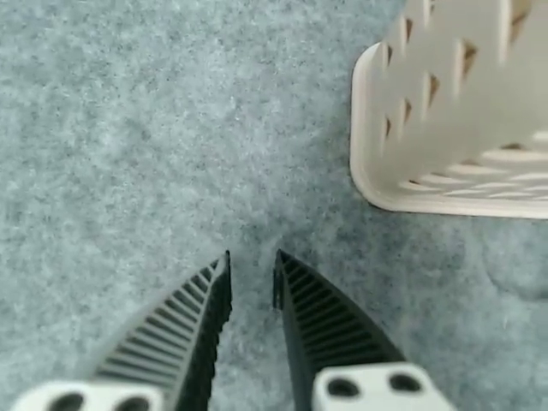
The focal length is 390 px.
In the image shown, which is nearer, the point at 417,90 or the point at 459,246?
the point at 417,90

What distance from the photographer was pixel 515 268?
0.144 meters

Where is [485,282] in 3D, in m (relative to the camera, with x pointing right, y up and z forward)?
(0.079, -0.027, 0.144)

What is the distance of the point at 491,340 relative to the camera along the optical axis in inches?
5.61

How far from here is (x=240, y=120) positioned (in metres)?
0.146

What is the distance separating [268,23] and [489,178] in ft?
0.326

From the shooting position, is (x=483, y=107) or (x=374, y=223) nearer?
(x=483, y=107)

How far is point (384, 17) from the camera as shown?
0.150 metres

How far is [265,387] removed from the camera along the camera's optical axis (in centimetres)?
14.0

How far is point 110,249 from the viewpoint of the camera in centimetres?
14.2

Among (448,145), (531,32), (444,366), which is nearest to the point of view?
(531,32)

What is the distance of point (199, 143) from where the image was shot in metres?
0.145

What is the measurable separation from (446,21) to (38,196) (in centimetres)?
14.2

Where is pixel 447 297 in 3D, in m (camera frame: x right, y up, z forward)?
(0.065, -0.033, 0.143)

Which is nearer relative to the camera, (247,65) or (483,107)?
(483,107)

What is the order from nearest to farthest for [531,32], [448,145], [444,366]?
1. [531,32]
2. [448,145]
3. [444,366]

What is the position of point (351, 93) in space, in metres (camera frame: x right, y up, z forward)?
(0.030, 0.044, 0.148)

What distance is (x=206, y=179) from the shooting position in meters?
0.144

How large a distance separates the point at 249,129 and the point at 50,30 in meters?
0.085

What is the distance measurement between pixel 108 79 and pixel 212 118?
42 mm

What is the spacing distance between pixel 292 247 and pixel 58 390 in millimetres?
88

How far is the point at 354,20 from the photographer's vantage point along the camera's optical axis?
0.492 ft

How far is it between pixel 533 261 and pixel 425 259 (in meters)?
0.040
